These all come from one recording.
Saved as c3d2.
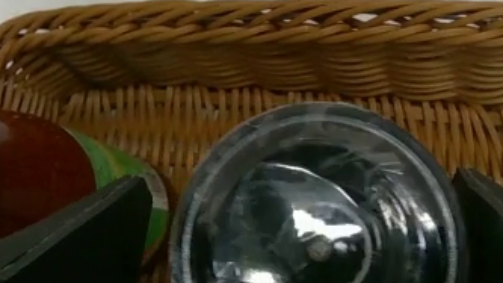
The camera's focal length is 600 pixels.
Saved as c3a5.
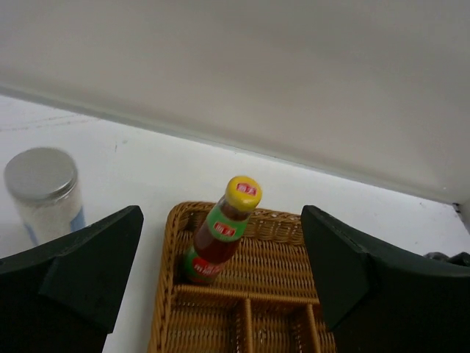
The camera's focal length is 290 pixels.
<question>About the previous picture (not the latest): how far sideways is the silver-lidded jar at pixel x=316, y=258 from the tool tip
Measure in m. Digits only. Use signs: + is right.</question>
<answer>+0.004</answer>
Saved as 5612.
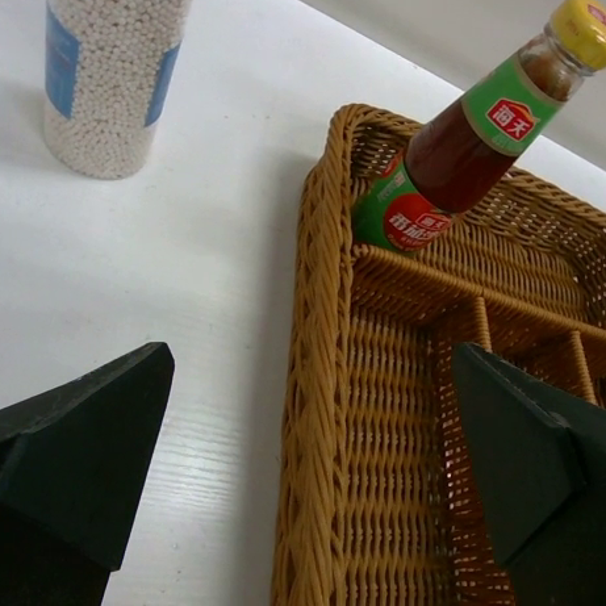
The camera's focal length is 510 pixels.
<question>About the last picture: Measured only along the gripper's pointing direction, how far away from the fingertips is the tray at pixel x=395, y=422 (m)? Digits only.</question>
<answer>0.054</answer>
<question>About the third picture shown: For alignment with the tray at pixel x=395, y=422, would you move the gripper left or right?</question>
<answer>right</answer>
